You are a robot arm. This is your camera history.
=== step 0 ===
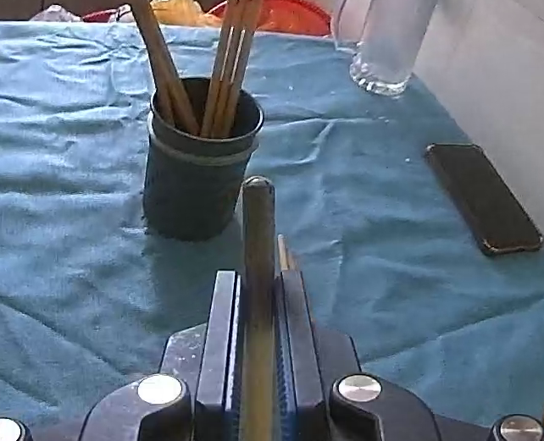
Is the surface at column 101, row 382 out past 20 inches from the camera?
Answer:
No.
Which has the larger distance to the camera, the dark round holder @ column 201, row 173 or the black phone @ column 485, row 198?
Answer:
Of the dark round holder @ column 201, row 173 and the black phone @ column 485, row 198, the one farther from the camera is the black phone.
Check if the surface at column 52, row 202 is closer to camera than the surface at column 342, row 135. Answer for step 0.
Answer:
Yes.
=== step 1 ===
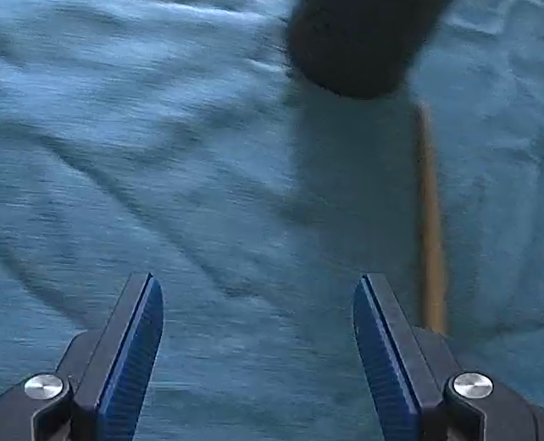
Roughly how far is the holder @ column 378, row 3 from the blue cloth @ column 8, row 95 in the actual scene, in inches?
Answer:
The direct distance between the holder @ column 378, row 3 and the blue cloth @ column 8, row 95 works out to 6.7 inches.
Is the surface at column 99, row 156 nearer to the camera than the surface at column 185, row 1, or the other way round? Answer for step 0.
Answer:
The nearer to the camera, of the surface at column 185, row 1 and the surface at column 99, row 156, is the surface at column 99, row 156.
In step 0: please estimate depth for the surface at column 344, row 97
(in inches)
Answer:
The surface at column 344, row 97 sits 24.3 inches from the camera.
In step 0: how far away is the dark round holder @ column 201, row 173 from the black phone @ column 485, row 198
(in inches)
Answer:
The real-world distance between the black phone @ column 485, row 198 and the dark round holder @ column 201, row 173 is approximately 12.6 inches.
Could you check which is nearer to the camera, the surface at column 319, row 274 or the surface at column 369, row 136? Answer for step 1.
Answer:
Of the surface at column 319, row 274 and the surface at column 369, row 136, the one in front from the camera's view is the surface at column 319, row 274.
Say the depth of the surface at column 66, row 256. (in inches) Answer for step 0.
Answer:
The distance between the lens and the surface at column 66, row 256 is 14.3 inches.
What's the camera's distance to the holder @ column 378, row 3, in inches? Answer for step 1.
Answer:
The distance from the camera to the holder @ column 378, row 3 is 8.4 inches.
